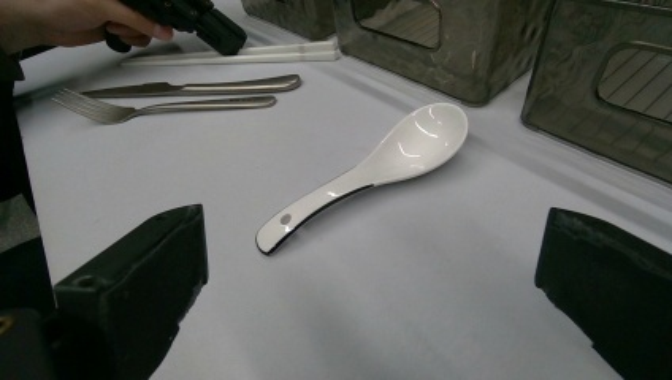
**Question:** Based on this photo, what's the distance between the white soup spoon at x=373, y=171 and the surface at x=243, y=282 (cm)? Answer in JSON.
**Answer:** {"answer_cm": 9.0}

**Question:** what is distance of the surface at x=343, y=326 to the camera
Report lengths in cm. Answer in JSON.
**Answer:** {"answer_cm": 14.7}

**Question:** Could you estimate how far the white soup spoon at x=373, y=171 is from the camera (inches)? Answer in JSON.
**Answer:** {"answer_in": 7.6}

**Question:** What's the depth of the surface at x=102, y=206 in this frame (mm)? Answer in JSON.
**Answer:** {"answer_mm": 229}

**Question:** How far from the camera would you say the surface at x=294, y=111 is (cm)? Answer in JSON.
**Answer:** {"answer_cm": 26.2}

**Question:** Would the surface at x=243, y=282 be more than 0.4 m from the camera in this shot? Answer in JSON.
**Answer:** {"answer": false}

